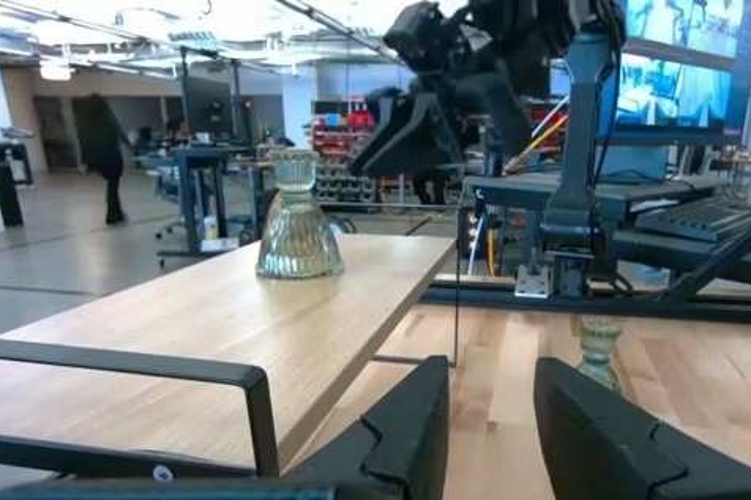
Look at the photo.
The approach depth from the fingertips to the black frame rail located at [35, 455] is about 5.1 centimeters.
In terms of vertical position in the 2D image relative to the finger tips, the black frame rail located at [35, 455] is further down.
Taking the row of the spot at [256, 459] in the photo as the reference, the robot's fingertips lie above it.
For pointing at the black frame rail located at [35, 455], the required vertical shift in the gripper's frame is down.
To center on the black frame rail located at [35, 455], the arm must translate left.
